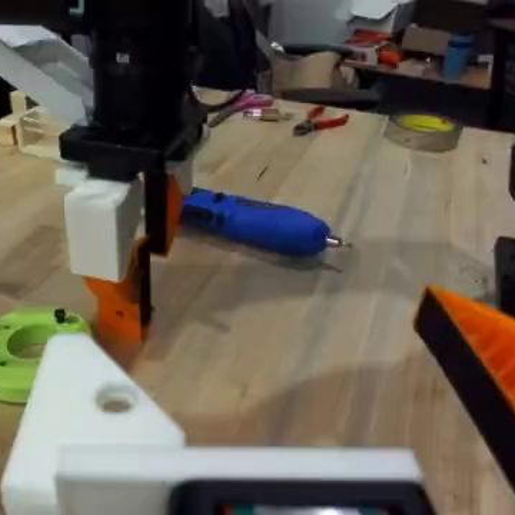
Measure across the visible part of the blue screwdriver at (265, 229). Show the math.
Physical size ~ 4.6 cm
Edge pixels: (261, 247), (272, 203)
Size in the image = sqrt((272 - 261)**2 + (247 - 203)**2) = 45 px
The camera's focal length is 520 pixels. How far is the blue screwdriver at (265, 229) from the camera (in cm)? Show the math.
Distance from the camera = focal length * physical size / size in the image = 520 * 4.6 / 45 = 53.2 cm
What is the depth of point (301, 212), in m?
0.51
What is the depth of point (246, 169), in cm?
70.4
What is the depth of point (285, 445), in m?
0.34
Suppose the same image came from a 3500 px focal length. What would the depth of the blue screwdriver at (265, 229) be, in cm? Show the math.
Distance from the camera = focal length * physical size / size in the image = 3500 * 4.6 / 45 = 357.8 cm
